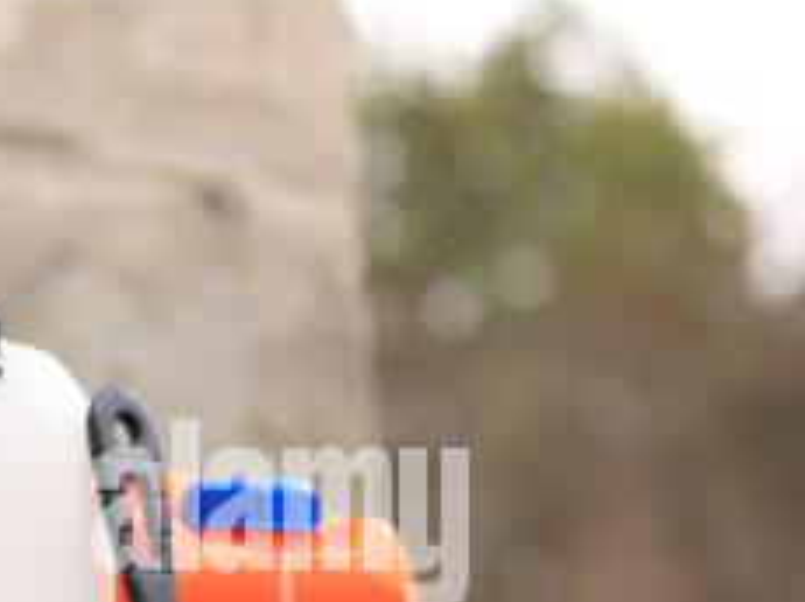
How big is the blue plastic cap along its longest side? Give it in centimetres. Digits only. 6
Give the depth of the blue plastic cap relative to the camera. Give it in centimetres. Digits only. 177
